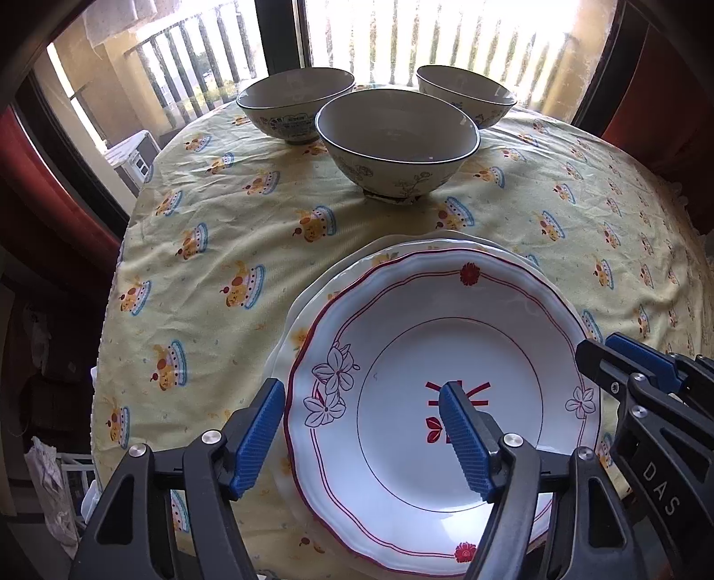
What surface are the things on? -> A table with a patterned yellow cloth
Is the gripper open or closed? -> Open
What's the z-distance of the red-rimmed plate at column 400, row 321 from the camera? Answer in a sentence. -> The distance from the camera to the red-rimmed plate at column 400, row 321 is 15cm.
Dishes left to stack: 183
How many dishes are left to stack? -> There are 183 dishes left to stack.
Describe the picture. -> Black gripper jaws with blue pads reach over a stack of plates on a cloth-covered table, with three bowls behind them near a bright window.
